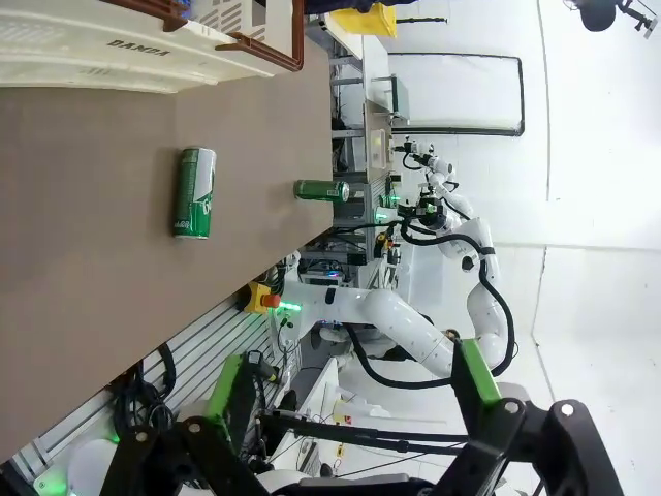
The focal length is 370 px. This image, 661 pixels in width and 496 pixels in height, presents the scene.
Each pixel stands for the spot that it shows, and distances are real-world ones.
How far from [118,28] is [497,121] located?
4.483 meters

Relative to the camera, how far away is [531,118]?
3761 millimetres

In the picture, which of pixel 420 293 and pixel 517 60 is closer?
pixel 420 293

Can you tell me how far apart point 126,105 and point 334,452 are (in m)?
1.602

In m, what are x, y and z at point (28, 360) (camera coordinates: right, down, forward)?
(-0.310, 0.108, 0.281)

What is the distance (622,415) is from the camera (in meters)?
2.709

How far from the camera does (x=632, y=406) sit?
2.755 m

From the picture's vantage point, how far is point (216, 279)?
0.634 meters

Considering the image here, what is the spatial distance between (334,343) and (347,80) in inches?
107.41

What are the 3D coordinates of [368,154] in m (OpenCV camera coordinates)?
(0.254, -0.693, 2.538)

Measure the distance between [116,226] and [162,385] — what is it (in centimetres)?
41.2

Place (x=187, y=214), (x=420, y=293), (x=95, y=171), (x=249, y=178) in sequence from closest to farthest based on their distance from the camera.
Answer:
(x=95, y=171)
(x=187, y=214)
(x=249, y=178)
(x=420, y=293)

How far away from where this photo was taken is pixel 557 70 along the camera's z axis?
3479 mm

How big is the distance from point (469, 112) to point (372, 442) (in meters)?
4.075

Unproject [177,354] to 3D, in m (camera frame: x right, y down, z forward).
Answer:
(-0.328, 0.214, 0.729)

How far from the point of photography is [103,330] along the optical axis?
391mm

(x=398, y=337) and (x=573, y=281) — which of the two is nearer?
(x=398, y=337)

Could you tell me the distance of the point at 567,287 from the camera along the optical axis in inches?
166.17

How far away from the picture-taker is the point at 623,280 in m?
3.913

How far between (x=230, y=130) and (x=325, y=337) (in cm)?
325.4

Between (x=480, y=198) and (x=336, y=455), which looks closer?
(x=336, y=455)

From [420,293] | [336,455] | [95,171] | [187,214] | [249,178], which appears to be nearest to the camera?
[95,171]

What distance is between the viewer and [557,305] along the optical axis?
4331 millimetres
